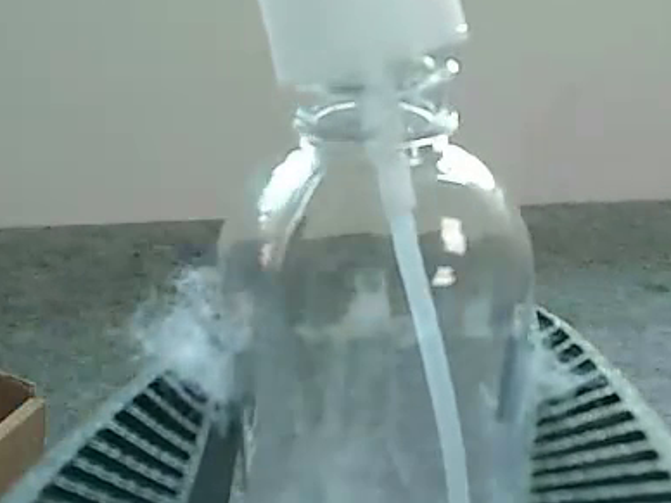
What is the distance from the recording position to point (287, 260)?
4.10 inches

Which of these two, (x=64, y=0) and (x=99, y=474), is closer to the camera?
(x=99, y=474)

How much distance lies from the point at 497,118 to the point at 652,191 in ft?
0.623

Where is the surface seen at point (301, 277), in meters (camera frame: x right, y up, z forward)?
(-0.005, -0.003, 0.104)

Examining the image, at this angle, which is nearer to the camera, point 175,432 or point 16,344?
point 175,432

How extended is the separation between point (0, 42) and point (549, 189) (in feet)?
1.360

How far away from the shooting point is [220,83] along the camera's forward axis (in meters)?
0.468

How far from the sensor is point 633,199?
2.196ft

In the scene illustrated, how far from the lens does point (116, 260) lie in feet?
1.451

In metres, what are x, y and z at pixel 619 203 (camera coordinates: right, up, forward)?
(0.235, 0.041, 0.659)

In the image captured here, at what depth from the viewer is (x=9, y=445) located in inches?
10.01

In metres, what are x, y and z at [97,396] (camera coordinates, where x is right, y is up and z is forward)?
(-0.103, -0.063, 0.336)

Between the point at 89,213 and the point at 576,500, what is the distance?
0.423 meters

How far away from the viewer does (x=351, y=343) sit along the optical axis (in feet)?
0.345

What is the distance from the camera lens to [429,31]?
0.089 meters

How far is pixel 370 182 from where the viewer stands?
9.9 centimetres

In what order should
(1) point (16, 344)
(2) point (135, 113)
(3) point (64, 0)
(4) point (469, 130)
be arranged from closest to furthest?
(1) point (16, 344) < (3) point (64, 0) < (2) point (135, 113) < (4) point (469, 130)

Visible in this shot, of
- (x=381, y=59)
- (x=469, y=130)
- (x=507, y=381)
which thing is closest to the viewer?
(x=381, y=59)

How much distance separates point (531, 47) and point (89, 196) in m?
0.319

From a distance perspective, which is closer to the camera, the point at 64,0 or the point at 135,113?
the point at 64,0

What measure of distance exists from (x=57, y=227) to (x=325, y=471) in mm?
395

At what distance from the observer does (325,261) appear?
10.3 centimetres

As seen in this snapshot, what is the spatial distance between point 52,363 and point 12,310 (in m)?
0.050
